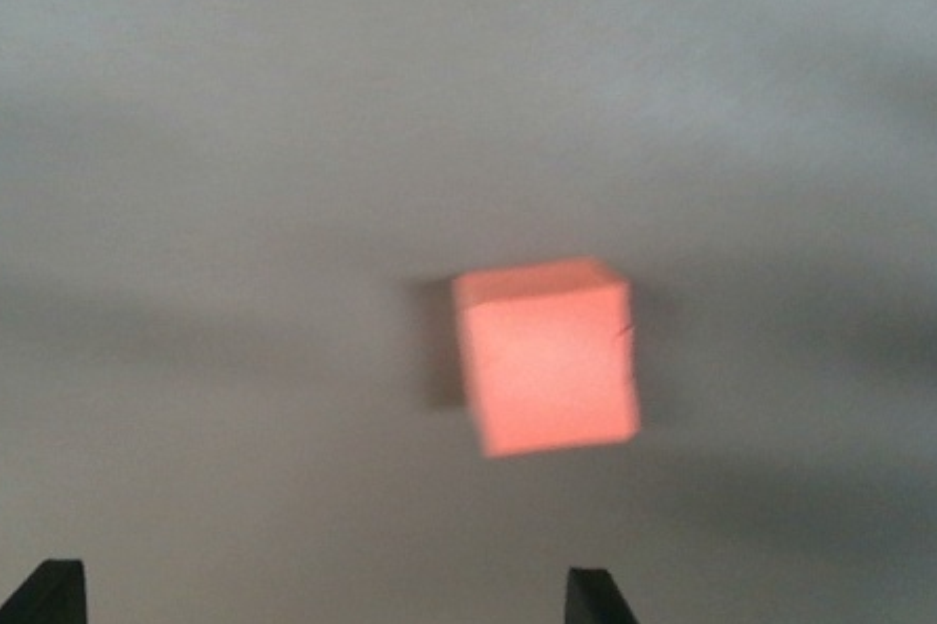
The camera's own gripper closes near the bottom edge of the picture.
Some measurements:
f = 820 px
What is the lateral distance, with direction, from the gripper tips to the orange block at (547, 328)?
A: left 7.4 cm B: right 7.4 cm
B: right 7.4 cm
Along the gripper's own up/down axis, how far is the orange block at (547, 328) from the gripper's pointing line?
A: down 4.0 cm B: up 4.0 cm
B: up 4.0 cm
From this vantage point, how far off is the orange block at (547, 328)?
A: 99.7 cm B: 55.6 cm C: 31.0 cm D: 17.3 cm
C: 31.0 cm
